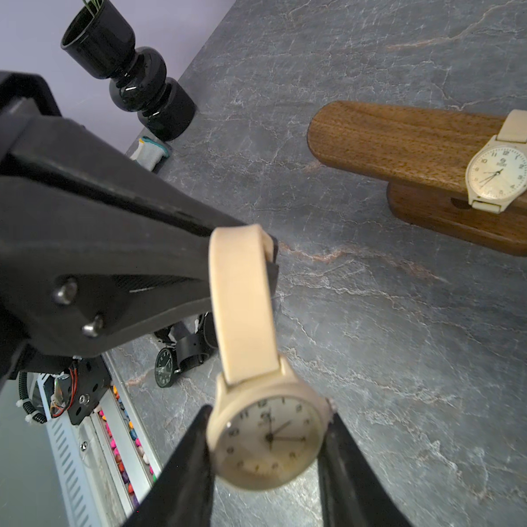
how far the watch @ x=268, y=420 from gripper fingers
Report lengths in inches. 1.0 in
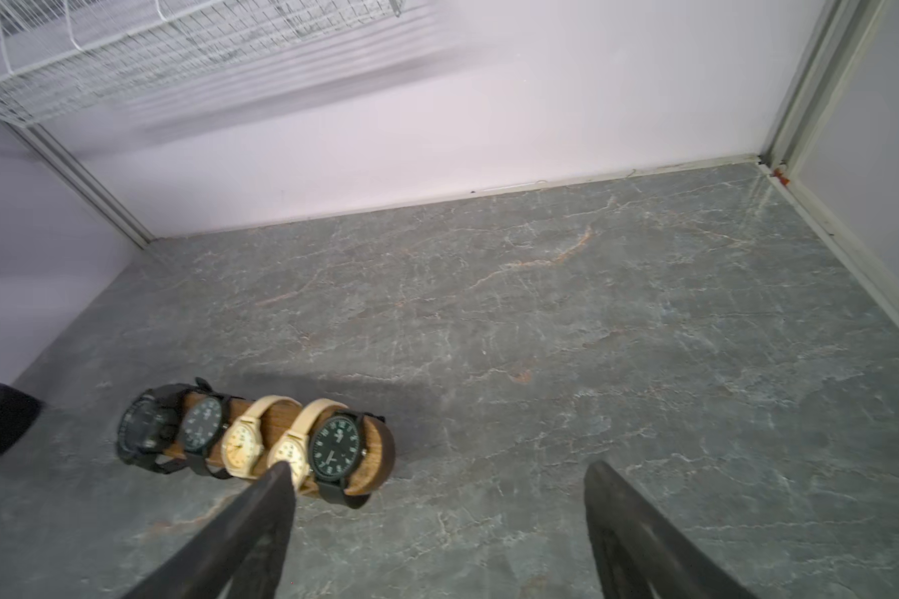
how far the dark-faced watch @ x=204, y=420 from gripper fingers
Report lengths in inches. 10.7 in
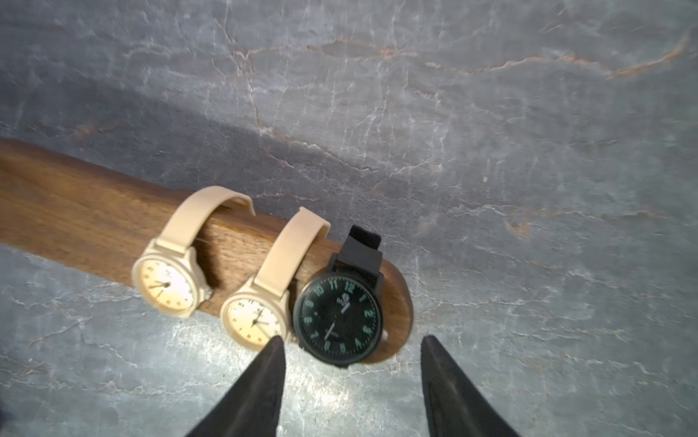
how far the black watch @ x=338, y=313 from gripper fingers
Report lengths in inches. 0.6 in
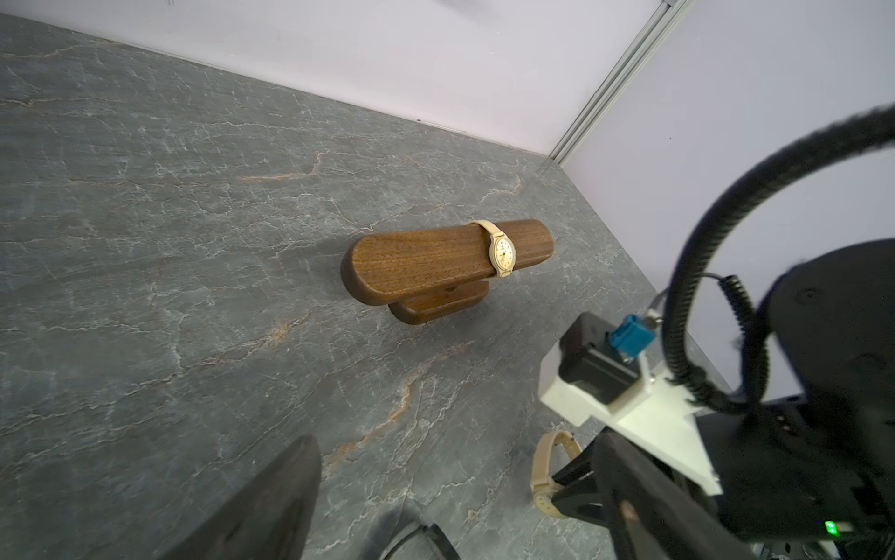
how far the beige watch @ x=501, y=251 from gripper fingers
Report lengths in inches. 8.7 in
